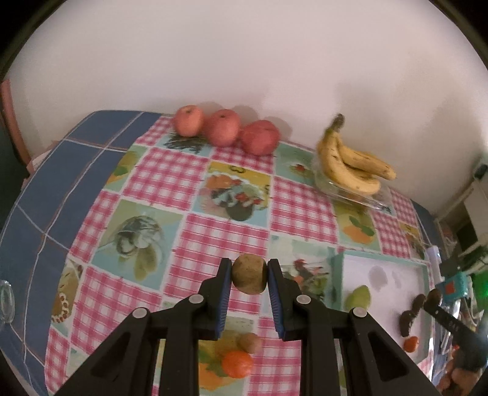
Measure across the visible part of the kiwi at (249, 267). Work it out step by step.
Physical span ~ 2.7 cm
Edge pixels: (249, 253), (249, 295)
Apparent span = 295 - 253 = 42 px
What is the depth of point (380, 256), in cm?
26.7
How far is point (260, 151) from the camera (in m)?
0.354
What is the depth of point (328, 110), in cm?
34.8
